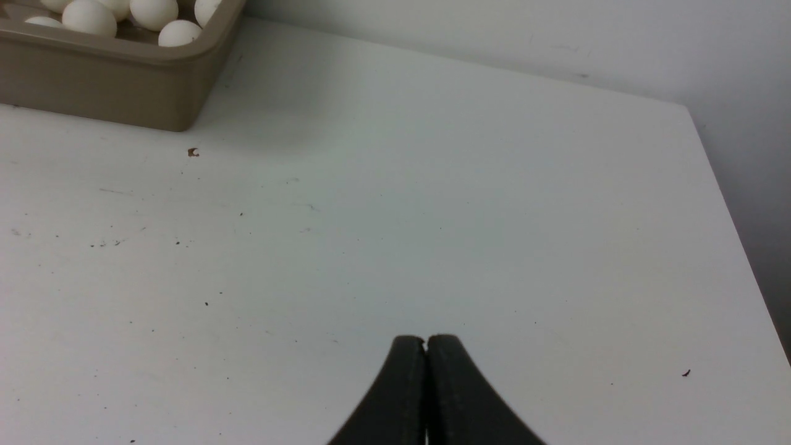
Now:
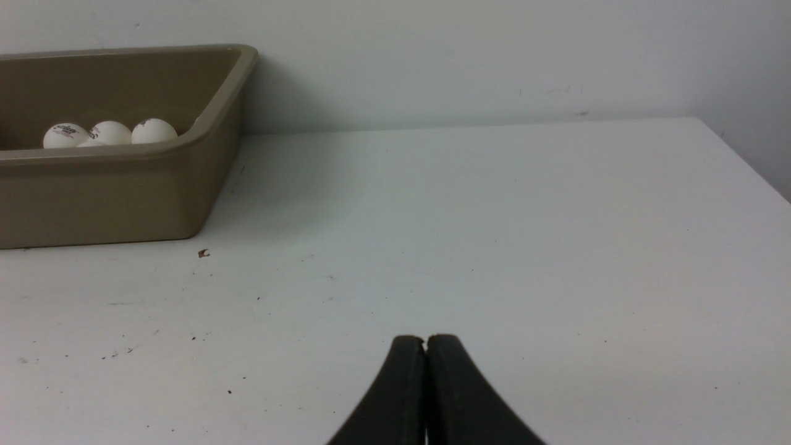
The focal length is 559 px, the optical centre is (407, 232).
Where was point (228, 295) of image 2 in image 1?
[213, 205]
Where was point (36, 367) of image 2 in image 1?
[29, 242]
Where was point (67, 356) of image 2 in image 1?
[58, 236]
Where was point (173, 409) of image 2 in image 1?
[154, 310]
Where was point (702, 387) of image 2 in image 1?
[597, 380]
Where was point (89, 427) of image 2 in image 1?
[78, 312]
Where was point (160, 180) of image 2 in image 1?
[161, 79]
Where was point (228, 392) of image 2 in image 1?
[205, 303]
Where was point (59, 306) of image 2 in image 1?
[51, 180]
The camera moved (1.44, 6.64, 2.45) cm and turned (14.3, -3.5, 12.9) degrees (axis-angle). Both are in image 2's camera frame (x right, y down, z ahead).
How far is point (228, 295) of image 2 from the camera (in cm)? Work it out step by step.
Match in image 1: (213, 205)
Lens distortion: small
With the camera's turn undone = (213, 205) rotated by (-14.3, 3.5, -12.9) degrees = (260, 385)
Shift in y = 385 − 295 = 90 px
Pixels from centre = 385 − 232 = 153 px
Depth = (focal length × move down − pixels from centre × move ahead) ÷ shift = (559 × 6.64 − 153 × 2.45) ÷ 90 = (3711.76 − 374.85) ÷ 90 = 3336.91 ÷ 90 = 37.1 cm
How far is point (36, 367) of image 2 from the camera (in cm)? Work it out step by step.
Match in image 1: (29, 242)
Lens distortion: small
With the camera's turn undone = (29, 242) rotated by (-14.3, 3.5, -12.9) degrees = (85, 464)
Shift in y = 464 − 367 = 97 px
Pixels from centre = 464 − 232 = 232 px
Depth = (focal length × move down − pixels from centre × move ahead) ÷ shift = (559 × 6.64 − 232 × 2.45) ÷ 97 = (3711.76 − 568.4) ÷ 97 = 3143.36 ÷ 97 = 32.4 cm
